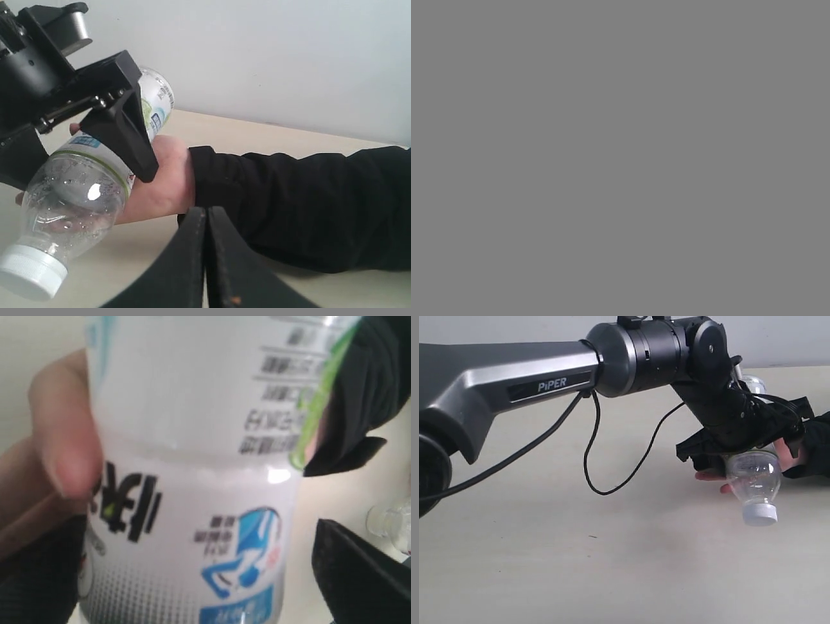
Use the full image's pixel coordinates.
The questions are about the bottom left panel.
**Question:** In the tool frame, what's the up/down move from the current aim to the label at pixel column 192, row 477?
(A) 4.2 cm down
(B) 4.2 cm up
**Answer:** B

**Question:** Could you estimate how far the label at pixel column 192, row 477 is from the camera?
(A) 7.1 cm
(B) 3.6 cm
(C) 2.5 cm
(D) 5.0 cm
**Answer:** A

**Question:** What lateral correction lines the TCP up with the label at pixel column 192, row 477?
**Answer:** 0.4 cm to the left.

